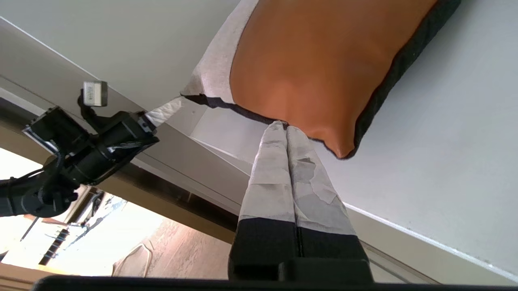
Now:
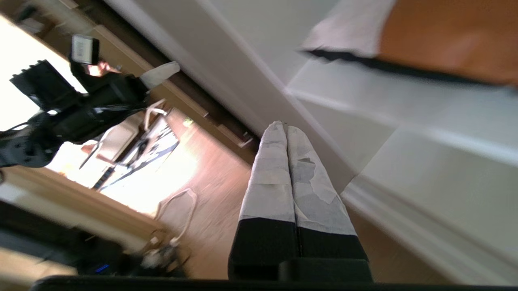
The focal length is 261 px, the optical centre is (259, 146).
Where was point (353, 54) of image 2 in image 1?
[220, 104]
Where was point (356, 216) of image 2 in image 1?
hidden
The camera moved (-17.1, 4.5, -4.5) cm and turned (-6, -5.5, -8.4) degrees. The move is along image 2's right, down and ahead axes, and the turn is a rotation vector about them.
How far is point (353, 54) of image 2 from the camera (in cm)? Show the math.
Match in image 1: (220, 104)
Lens distortion: small
Corrected for the turn = (220, 104) rotated by (6, 5.5, 8.4) degrees = (253, 72)
Disparity in x = 253 - 353 = -100 px
Pixels from centre = 253 - 259 = -6 px
Depth = (focal length · move right - pixels from centre · move ahead) / disparity = (261 · (-17.1) - (-6) · (-4.5)) / (-100) = (-4463.1 - 27) / (-100) = -4490.1 / (-100) = 44.9 cm
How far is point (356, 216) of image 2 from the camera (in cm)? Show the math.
Match in image 1: hidden, so can't triangulate
Depth ≈ 93.9 cm
